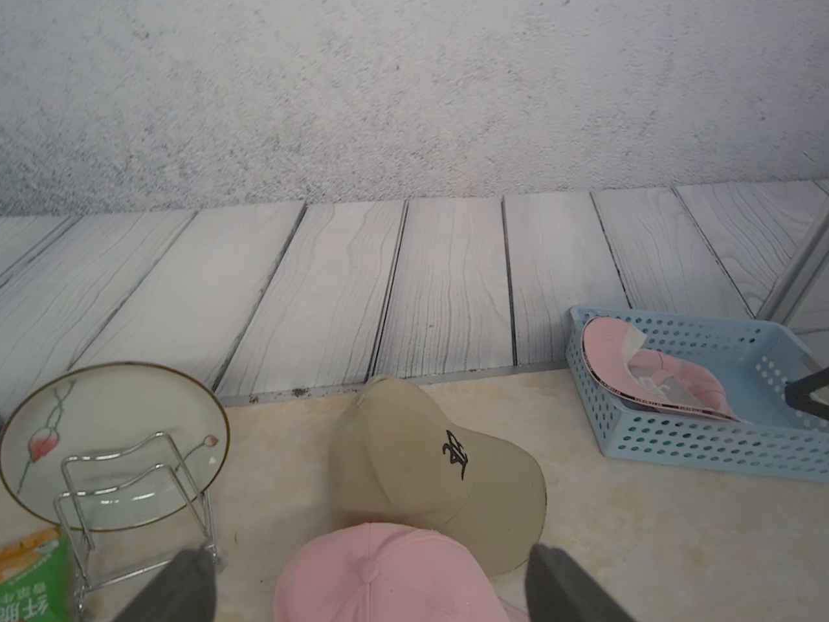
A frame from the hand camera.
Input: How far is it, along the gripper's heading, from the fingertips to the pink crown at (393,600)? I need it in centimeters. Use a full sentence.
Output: Along where the gripper points, the separation between its tips and the pink crown at (393,600) is 12.1 cm.
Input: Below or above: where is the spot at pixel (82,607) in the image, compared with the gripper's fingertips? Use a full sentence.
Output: The spot at pixel (82,607) appears below the gripper's fingertips in the image.
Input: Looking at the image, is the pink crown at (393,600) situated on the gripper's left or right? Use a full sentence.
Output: Compared with the jaws, the pink crown at (393,600) is off to the right.
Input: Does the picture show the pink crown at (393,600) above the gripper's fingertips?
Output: No.
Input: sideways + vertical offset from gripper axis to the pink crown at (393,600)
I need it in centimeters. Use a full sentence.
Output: The alignment correction needed for the pink crown at (393,600) in the gripper frame is 2.5 cm to the right and 21.1 cm down.
